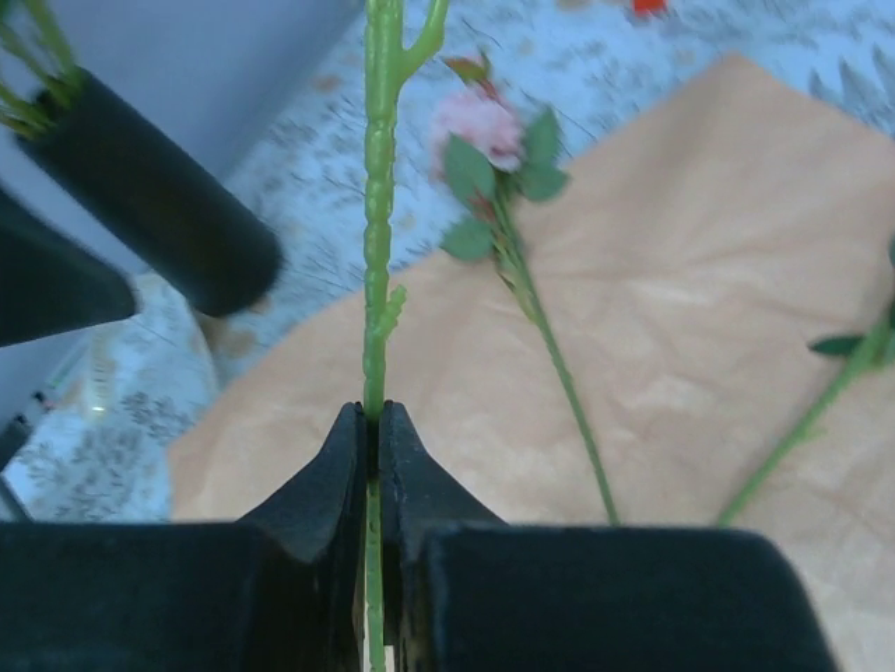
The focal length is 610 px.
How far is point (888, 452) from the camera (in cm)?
29.6
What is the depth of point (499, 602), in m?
0.031
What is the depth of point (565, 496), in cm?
35.2
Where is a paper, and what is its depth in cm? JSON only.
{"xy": [706, 244], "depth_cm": 38.9}
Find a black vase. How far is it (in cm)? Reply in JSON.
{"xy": [130, 175], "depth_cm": 41.6}
